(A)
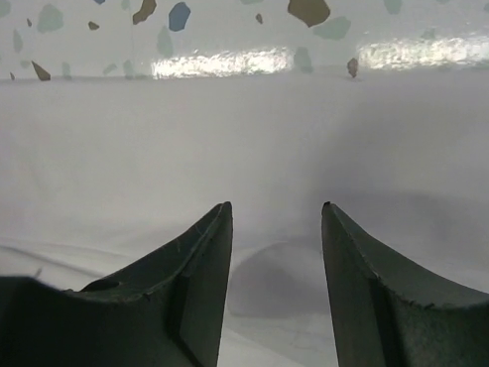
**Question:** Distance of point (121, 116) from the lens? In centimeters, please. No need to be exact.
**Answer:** approximately 24 centimeters

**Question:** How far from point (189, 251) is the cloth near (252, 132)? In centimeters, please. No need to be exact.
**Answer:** approximately 11 centimeters

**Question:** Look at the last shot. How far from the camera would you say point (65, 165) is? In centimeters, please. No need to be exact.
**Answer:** approximately 26 centimeters

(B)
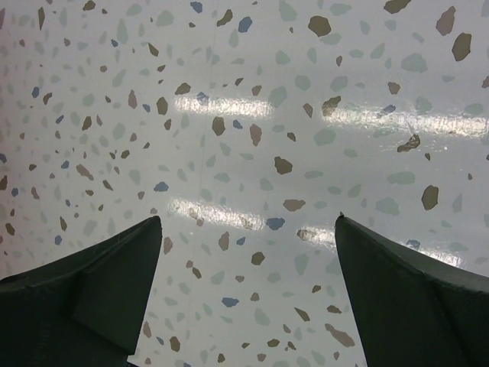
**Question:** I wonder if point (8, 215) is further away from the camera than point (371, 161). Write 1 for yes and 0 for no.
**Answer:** 1

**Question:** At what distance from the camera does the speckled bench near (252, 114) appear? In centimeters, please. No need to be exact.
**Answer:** approximately 29 centimeters

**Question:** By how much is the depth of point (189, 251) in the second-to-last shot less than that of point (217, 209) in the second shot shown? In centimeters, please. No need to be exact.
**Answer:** 22 centimeters

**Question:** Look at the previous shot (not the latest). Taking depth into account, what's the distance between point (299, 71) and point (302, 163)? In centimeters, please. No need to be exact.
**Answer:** approximately 5 centimeters

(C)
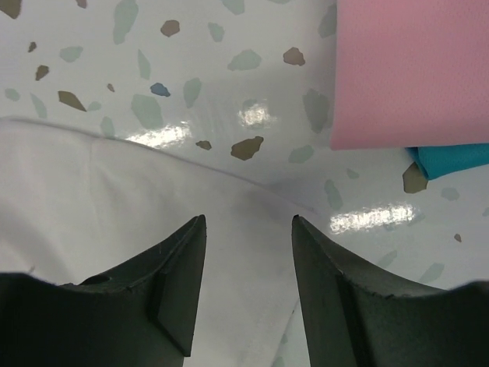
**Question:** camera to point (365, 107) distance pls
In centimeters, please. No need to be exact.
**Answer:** approximately 12 centimeters

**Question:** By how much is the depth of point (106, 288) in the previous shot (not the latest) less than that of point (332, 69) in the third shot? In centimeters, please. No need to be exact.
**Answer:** 6 centimeters

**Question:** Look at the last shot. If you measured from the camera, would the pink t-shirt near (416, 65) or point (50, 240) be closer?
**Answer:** the pink t-shirt near (416, 65)

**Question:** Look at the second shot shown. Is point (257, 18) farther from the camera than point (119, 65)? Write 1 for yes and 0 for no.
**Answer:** 0

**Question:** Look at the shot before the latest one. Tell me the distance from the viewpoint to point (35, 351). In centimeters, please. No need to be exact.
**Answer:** approximately 7 centimeters

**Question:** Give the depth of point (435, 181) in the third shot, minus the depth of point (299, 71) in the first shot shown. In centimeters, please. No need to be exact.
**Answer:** -3 centimeters

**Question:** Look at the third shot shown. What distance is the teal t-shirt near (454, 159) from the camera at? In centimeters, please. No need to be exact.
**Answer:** approximately 14 centimeters

